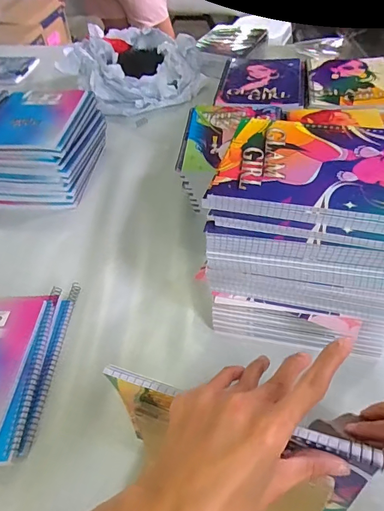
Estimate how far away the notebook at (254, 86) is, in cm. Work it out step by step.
Edge pixels: (218, 85), (305, 85)
Real size ~ 16.5 cm
Apparent size = 305 - 218 = 87 px
Focal length ~ 400 px
Distance = focal length * real size / apparent size = 400 * 16.5 / 87 = 75.9 cm
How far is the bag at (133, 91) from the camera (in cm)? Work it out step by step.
Edge pixels: (54, 64), (201, 75)
Real size ~ 35.6 cm
Apparent size = sqrt((201 - 54)**2 + (75 - 64)**2) = 147 px
Distance = focal length * real size / apparent size = 400 * 35.6 / 147 = 96.9 cm
